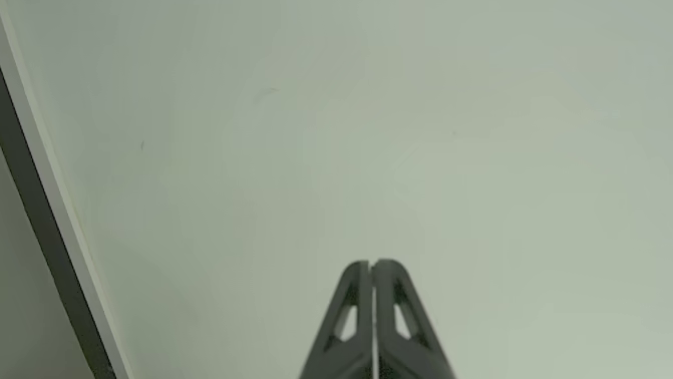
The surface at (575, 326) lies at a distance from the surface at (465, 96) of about 44 cm.
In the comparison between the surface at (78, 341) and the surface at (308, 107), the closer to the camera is the surface at (308, 107).
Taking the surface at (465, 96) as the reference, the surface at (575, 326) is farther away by 14 cm.
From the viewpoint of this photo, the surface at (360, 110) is 64 cm away.
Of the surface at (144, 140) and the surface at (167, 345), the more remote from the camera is the surface at (167, 345).
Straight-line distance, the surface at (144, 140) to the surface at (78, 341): 42 cm.
